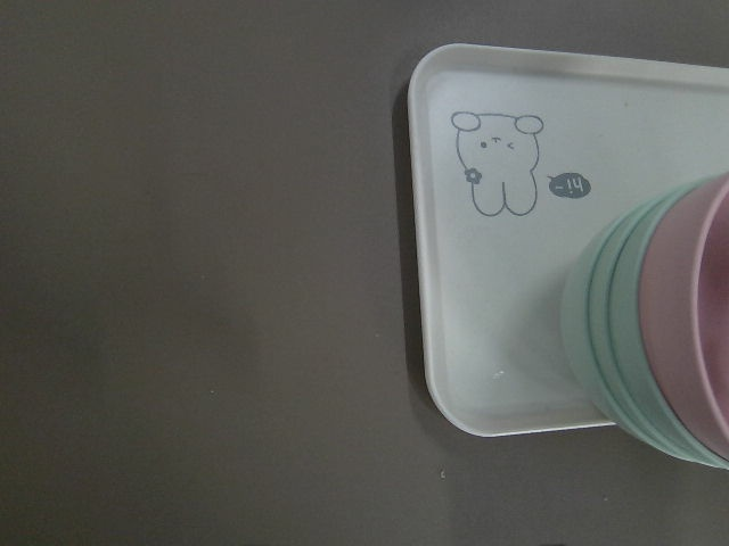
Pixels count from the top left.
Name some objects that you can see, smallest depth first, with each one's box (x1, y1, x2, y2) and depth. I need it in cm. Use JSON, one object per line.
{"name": "pink bowl", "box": [639, 175, 729, 458], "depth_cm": 19.7}
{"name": "mint green bowl", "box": [603, 184, 729, 469], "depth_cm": 22.4}
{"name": "mint green bowl", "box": [588, 195, 697, 462], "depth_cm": 23.4}
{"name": "mint green bowl", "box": [560, 214, 629, 429], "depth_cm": 26.4}
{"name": "white rectangular tray", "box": [408, 44, 729, 436], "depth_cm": 31.6}

